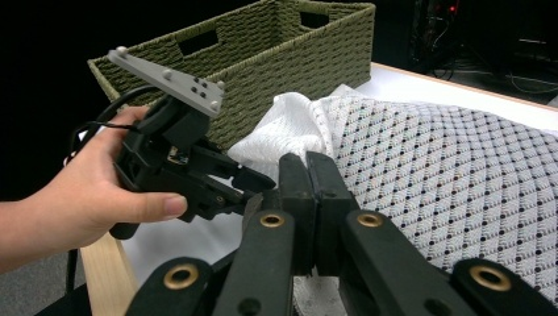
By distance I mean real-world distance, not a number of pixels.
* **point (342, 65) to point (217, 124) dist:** 0.224 m
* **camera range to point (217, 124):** 0.349 m
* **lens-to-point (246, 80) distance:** 0.350 m
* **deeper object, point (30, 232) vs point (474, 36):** point (474, 36)
